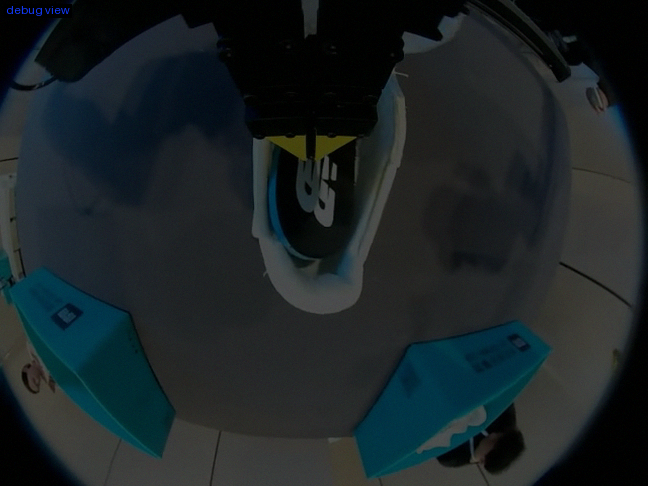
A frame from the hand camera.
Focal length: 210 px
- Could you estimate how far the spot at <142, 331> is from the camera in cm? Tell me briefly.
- 22.0 centimetres from the camera.
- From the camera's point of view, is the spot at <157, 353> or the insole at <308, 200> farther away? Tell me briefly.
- Farther: the spot at <157, 353>
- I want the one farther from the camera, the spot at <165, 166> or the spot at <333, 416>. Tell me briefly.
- That's the spot at <333, 416>.
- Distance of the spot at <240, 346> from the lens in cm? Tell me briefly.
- The spot at <240, 346> sits about 23.3 centimetres away.
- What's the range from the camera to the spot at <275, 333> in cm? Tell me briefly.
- It's roughly 23.0 centimetres from the lens.
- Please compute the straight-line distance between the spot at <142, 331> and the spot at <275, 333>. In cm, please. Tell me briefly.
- approx 21.1 centimetres
